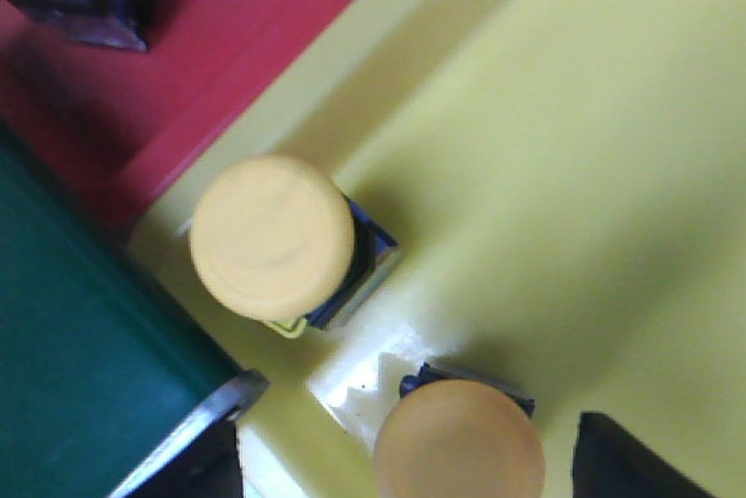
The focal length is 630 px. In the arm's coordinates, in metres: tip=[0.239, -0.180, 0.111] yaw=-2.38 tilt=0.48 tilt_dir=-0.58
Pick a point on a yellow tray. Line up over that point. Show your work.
Yellow tray: at (591, 176)
Where the gripper would land: (436, 446)
Gap right in the picture ≈ 0.048 m
Gap up in the picture ≈ 0.080 m
Picture right, in the arm's axes = (cos(yaw), sin(yaw)) = (cos(-2.38), sin(-2.38)) = (-0.724, -0.690)
Picture up, in the arm's axes = (-sin(yaw), cos(yaw)) = (0.690, -0.724)
Move = gap right * picture right + gap up * picture up = 0.048 * (-0.724, -0.690) + 0.080 * (0.690, -0.724) = (0.020, -0.091) m
Goal = tip + move = (0.239, -0.180) + (0.020, -0.091) = (0.259, -0.271) m
Length of the move = sqrt(0.020^2 + (-0.091)^2) = 0.093 m
Lined up to begin with (within 0.02 m)? 0.093 >= 0.02, so no
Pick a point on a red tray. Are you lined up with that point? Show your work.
Red tray: at (118, 121)
Where the gripper would land: (436, 446)
Gap right in the picture ≈ -0.117 m
Gap up in the picture ≈ 0.109 m
Picture right, in the arm's axes = (cos(yaw), sin(yaw)) = (cos(-2.38), sin(-2.38)) = (-0.724, -0.690)
Picture up, in the arm's axes = (-sin(yaw), cos(yaw)) = (0.690, -0.724)
Move = gap right * picture right + gap up * picture up = -0.117 * (-0.724, -0.690) + 0.109 * (0.690, -0.724) = (0.160, 0.002) m
Goal = tip + move = (0.239, -0.180) + (0.160, 0.002) = (0.399, -0.178) m
Length of the move = sqrt(0.160^2 + 0.002^2) = 0.160 m
Lined up (within 0.02 m)? 0.160 >= 0.02, so no
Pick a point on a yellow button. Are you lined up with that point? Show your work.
Yellow button: at (272, 227)
Where the gripper would land: (436, 446)
Gap right in the picture ≈ -0.036 m
Gap up in the picture ≈ 0.051 m
Picture right, in the arm's axes = (cos(yaw), sin(yaw)) = (cos(-2.38), sin(-2.38)) = (-0.724, -0.690)
Picture up, in the arm's axes = (-sin(yaw), cos(yaw)) = (0.690, -0.724)
Move = gap right * picture right + gap up * picture up = -0.036 * (-0.724, -0.690) + 0.051 * (0.690, -0.724) = (0.061, -0.012) m
Goal = tip + move = (0.239, -0.180) + (0.061, -0.012) = (0.300, -0.192) m
Length of the move = sqrt(0.061^2 + (-0.012)^2) = 0.062 m
Lined up (within 0.02 m)? 0.062 >= 0.02, so no
